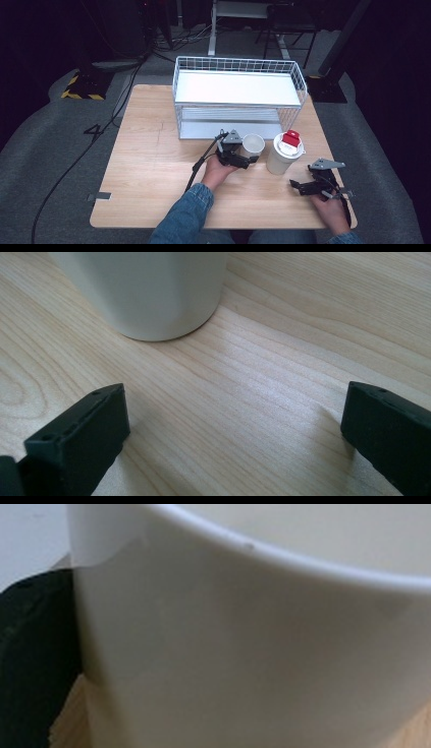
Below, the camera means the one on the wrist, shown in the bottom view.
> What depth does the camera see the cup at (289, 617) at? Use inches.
2
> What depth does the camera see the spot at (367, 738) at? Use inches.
3
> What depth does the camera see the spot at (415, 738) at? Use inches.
6
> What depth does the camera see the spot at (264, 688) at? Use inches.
2
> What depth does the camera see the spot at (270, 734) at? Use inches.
3
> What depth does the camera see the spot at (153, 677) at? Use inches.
3
